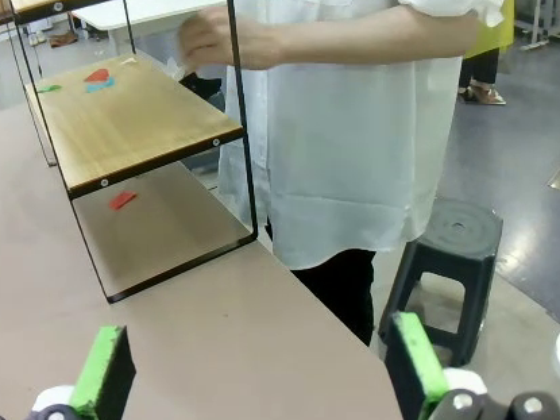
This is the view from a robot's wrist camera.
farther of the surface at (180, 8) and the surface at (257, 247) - the surface at (180, 8)
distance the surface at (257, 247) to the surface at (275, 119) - 0.18 metres
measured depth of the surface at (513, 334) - 1.42 metres
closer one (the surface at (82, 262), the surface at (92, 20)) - the surface at (82, 262)
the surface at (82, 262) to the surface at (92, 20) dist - 1.59 metres
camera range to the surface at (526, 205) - 1.96 metres
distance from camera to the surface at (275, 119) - 0.67 metres
